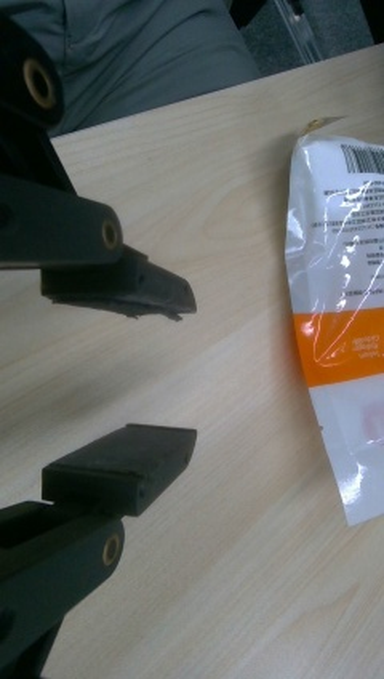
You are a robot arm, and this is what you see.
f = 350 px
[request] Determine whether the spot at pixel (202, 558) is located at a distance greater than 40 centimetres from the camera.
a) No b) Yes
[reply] a
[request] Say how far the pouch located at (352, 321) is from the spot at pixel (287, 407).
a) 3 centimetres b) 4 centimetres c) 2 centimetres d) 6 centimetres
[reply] d
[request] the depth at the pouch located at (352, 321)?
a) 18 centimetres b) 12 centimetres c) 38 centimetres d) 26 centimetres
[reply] a
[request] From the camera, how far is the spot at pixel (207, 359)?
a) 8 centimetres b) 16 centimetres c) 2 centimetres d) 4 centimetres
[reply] b
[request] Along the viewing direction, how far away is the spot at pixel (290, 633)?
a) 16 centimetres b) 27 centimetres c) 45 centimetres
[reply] a
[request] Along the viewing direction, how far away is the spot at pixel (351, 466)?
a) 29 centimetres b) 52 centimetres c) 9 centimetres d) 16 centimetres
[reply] d
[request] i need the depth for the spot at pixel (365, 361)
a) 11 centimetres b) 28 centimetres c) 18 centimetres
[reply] c
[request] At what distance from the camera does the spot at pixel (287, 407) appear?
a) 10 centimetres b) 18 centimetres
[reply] b
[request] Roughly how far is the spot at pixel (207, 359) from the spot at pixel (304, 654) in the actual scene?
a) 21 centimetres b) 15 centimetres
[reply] b
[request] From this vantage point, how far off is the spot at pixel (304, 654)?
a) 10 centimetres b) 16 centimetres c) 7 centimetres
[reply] b
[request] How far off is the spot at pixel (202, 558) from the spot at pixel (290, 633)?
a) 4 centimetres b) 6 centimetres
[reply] b
